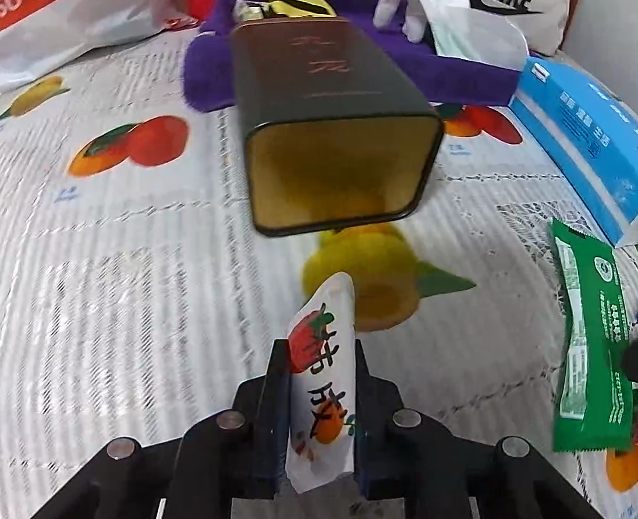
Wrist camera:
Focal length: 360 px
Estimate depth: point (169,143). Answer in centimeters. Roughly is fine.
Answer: It's roughly 20 centimeters from the lens.
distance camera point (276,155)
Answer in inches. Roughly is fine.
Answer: The camera is 5 inches from point (276,155).
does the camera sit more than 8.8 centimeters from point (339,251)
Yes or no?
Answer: yes
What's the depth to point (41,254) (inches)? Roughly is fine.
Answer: Maybe 6 inches.
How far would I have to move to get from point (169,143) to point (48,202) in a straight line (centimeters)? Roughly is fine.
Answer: 8 centimeters
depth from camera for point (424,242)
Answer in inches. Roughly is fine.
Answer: 7 inches or so.
